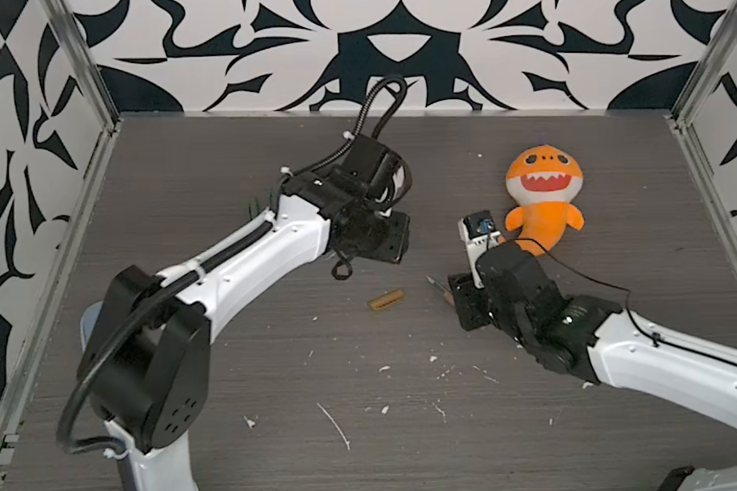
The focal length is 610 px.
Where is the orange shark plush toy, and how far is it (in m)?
(542, 181), 1.030 m
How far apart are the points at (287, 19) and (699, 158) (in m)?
0.877
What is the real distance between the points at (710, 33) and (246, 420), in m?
1.075
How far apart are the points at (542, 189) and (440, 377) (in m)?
0.354
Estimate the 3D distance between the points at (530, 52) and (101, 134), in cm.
90.6
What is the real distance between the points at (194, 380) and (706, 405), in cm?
43.5
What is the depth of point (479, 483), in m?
0.805
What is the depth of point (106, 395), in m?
0.483
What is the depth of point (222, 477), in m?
0.810
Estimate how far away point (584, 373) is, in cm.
61.5
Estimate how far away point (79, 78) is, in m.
1.190
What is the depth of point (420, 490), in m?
0.797
